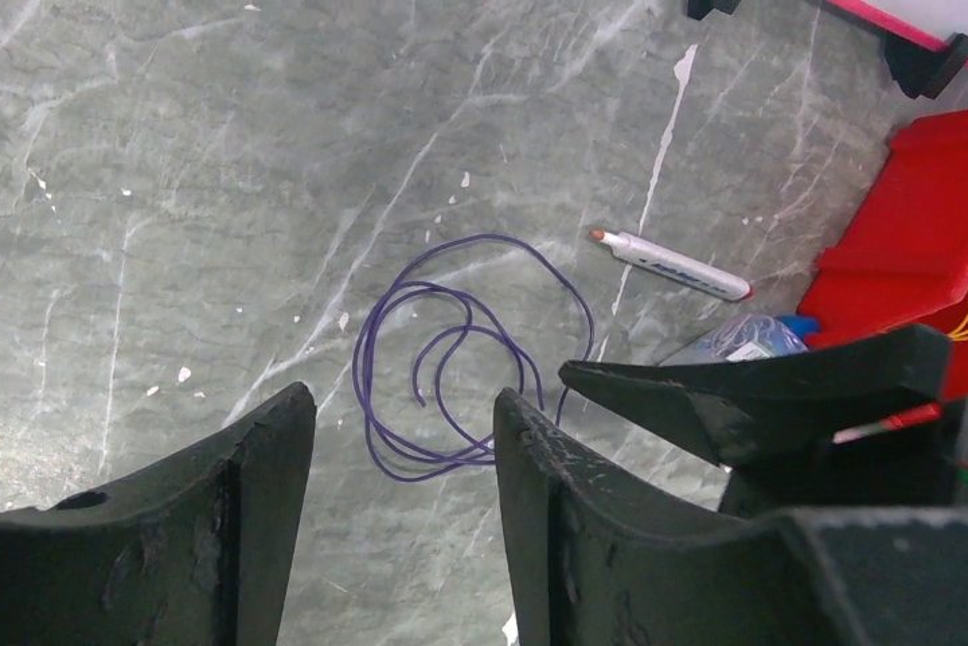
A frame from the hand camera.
Can you tell me the distance from the gripper's fingers to the white marker (meters)?
=> Around 0.202 meters to the white marker.
